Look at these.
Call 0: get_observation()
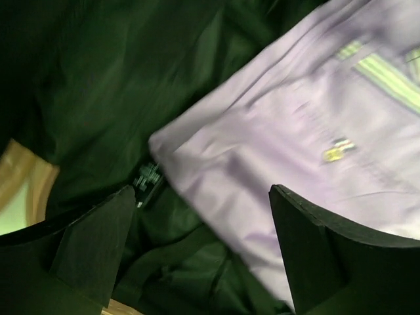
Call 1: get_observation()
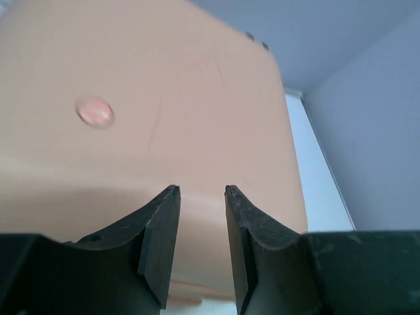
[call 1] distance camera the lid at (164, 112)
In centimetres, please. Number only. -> 23.0
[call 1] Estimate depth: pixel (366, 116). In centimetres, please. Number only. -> 76.8
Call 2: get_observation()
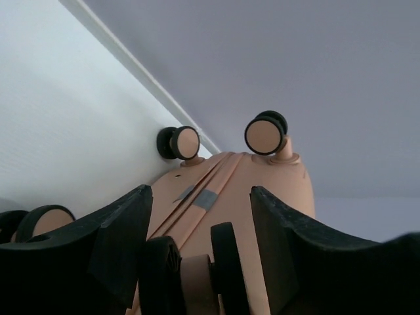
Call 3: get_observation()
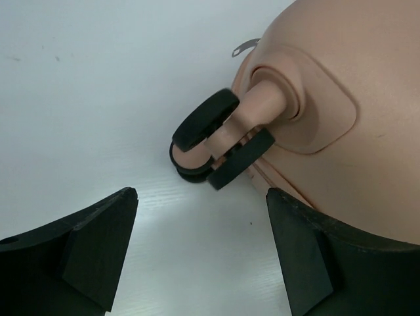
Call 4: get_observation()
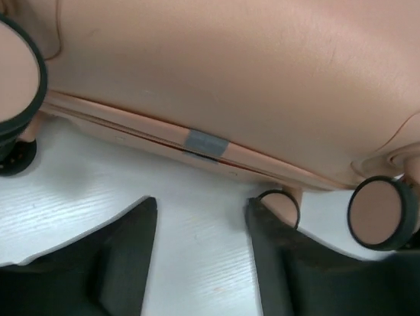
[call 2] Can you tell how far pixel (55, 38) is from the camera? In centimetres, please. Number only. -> 26.3
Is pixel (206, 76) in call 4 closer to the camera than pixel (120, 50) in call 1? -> Yes
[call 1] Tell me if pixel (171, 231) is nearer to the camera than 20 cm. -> Yes
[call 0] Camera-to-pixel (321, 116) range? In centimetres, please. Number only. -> 27.8
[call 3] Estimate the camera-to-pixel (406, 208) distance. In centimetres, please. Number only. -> 15.6
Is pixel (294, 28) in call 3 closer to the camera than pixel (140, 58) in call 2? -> Yes
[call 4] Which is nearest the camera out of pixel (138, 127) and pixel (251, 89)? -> pixel (251, 89)
